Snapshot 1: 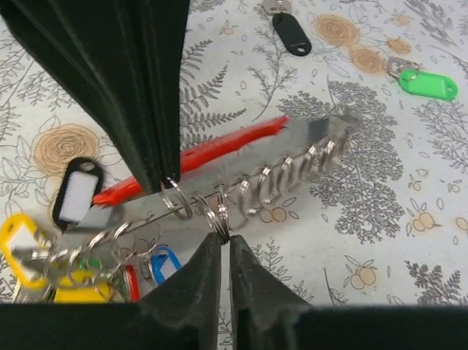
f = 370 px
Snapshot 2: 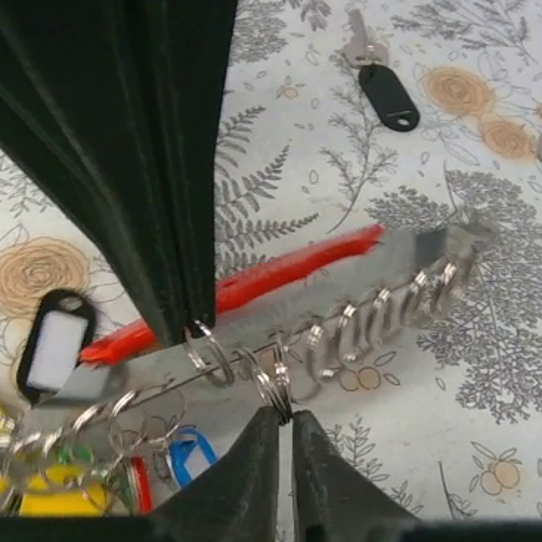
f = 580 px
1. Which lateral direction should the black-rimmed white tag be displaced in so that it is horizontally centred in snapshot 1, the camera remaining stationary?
Right.
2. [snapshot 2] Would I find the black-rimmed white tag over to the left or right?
Left.
